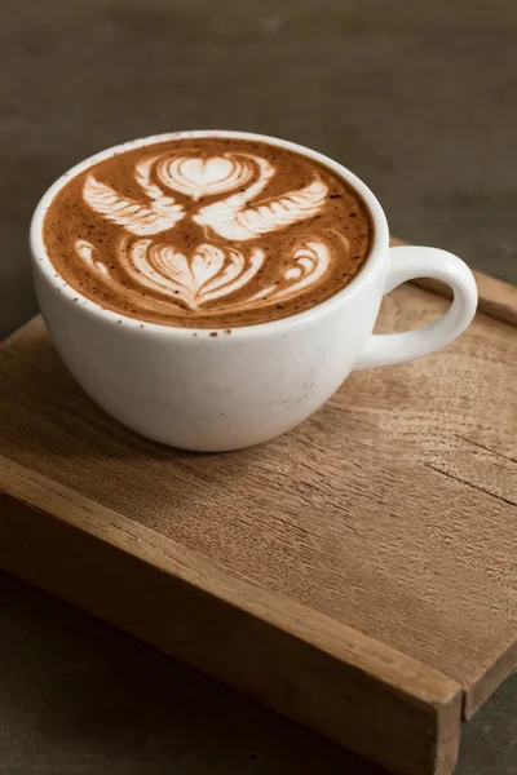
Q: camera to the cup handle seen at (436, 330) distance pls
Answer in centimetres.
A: 59.5 centimetres
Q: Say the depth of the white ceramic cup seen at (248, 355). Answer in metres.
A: 0.554 metres
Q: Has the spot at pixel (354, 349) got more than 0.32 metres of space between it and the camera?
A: yes
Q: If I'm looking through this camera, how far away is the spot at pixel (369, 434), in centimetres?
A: 61.2 centimetres
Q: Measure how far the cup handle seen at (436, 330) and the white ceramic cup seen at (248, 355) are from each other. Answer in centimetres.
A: 6.9 centimetres
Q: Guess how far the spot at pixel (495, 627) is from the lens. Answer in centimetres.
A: 55.3 centimetres
